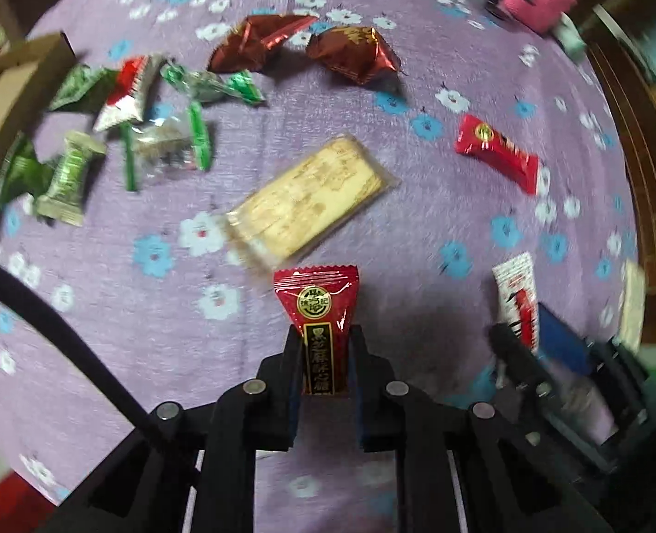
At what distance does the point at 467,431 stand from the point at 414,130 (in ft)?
0.580

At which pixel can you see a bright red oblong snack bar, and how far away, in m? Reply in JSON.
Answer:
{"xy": [497, 153], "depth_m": 0.157}

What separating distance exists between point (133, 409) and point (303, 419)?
11.0 cm

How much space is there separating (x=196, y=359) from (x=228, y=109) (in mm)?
150

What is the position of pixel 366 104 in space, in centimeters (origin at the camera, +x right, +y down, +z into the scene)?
(2.6, -10.8, 16.7)

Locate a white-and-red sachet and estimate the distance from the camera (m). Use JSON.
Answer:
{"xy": [518, 296], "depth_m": 0.132}

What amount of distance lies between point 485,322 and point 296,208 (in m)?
0.138

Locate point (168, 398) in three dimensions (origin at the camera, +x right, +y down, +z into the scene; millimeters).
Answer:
(-89, 74, 129)

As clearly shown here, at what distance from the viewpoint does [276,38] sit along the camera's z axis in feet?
0.416

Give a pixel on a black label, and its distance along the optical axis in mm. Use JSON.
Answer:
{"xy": [319, 359], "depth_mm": 109}

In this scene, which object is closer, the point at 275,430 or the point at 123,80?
the point at 275,430

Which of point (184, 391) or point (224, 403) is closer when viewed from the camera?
point (224, 403)

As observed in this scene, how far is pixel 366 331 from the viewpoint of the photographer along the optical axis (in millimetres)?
152

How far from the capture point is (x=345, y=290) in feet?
0.388

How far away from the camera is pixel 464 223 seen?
0.169m

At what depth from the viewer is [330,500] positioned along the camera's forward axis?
0.444 ft

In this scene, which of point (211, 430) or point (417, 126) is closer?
point (211, 430)

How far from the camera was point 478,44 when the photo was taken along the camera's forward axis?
197 mm

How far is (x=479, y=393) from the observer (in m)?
0.156

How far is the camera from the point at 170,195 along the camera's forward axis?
5.54 inches
